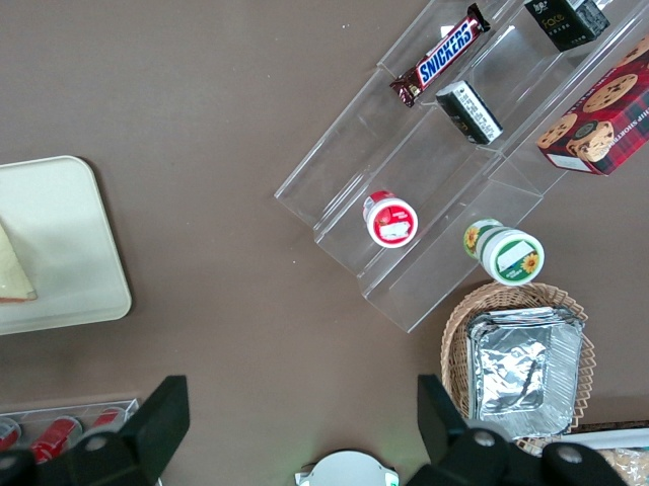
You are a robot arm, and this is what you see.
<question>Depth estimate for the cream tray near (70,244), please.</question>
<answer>0.610 metres</answer>
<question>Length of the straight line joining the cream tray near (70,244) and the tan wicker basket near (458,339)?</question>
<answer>0.616 metres</answer>
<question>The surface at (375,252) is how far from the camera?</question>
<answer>0.607 metres</answer>
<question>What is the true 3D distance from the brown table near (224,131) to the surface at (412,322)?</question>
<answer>0.372 metres</answer>
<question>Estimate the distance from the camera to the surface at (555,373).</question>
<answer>0.623 metres</answer>
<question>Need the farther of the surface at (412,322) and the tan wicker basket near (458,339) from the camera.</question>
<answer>the tan wicker basket near (458,339)</answer>
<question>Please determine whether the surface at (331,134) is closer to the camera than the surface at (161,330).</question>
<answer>yes</answer>
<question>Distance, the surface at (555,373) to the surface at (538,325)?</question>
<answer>0.093 metres</answer>
